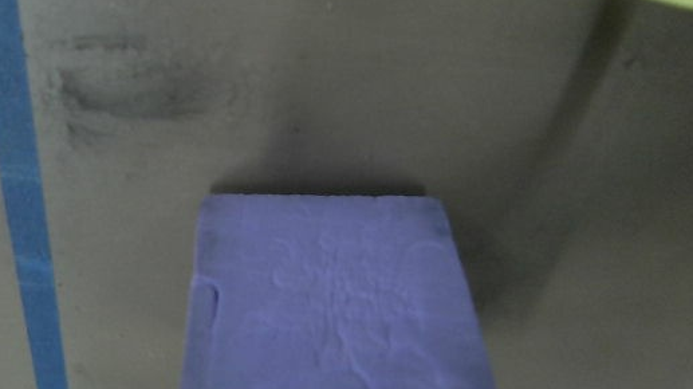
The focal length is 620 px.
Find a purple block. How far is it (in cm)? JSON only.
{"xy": [338, 381], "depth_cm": 10.7}
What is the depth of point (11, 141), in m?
0.148
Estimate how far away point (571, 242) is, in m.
0.166
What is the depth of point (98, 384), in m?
0.201
